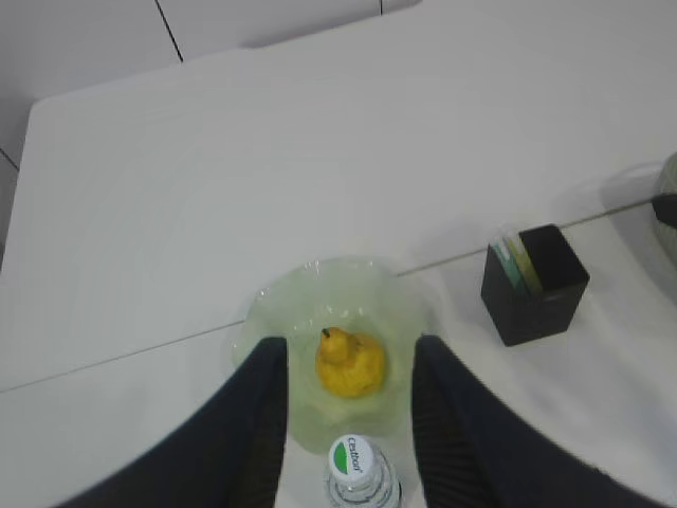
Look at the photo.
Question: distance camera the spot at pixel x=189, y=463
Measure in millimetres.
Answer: Depth: 71 millimetres.

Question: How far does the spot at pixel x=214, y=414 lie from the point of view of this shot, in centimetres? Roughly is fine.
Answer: It's roughly 8 centimetres from the lens.

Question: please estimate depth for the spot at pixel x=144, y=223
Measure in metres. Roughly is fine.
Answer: Maybe 0.77 metres.

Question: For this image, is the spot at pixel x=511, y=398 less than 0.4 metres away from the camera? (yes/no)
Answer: no

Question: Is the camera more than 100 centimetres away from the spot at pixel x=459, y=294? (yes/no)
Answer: no

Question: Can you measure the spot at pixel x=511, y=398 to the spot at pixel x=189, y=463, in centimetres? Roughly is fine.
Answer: About 53 centimetres.

